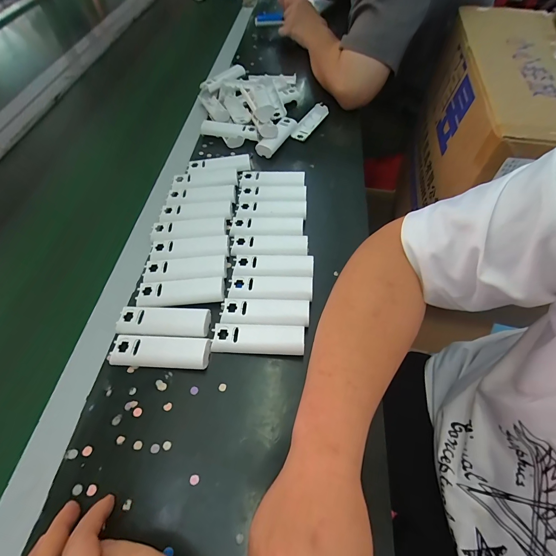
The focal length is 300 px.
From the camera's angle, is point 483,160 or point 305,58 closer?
point 483,160

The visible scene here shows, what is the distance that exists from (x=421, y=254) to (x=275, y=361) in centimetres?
18.7

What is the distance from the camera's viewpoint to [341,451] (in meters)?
0.243

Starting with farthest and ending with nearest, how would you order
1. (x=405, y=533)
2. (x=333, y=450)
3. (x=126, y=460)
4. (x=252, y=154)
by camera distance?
(x=252, y=154)
(x=405, y=533)
(x=126, y=460)
(x=333, y=450)

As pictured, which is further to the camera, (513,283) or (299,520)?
(513,283)

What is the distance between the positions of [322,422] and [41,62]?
1668 millimetres

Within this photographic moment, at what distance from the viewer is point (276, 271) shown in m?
0.390

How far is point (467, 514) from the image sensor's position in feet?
1.012

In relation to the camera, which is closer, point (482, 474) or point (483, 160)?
point (482, 474)

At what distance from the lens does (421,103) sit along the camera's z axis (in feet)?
2.802

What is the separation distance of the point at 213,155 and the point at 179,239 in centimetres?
20.4

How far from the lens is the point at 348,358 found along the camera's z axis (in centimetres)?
27.3

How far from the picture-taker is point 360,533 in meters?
0.215

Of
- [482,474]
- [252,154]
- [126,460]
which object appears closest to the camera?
[126,460]

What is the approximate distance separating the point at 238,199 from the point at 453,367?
1.336 ft

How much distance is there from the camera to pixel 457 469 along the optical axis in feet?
1.093

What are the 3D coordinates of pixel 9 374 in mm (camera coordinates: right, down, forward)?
(-396, 142, 448)

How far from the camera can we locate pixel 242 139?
1.794 feet

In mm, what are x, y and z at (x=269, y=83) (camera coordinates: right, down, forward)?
(-17, -390, 610)

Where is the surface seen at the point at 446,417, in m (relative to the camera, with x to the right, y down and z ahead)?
(0.204, 0.168, 0.369)

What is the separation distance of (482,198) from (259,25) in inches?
33.95

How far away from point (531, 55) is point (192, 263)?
0.639 meters

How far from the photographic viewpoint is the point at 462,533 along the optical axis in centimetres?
30.4
